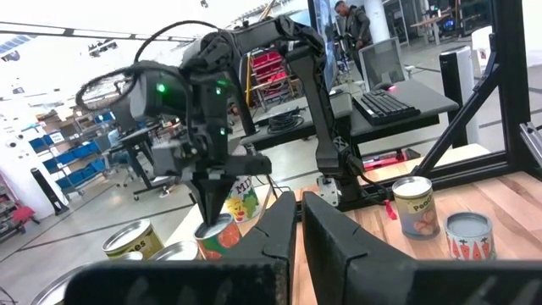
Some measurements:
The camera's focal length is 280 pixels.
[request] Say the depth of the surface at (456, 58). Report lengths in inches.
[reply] 57.4 in
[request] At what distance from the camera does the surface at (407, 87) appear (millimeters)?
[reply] 1235 mm
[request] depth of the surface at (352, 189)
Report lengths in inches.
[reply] 26.4 in
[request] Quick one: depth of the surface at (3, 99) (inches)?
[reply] 175.7 in
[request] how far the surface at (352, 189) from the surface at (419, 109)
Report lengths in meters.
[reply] 0.463 m
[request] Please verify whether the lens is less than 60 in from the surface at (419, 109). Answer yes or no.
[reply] Yes
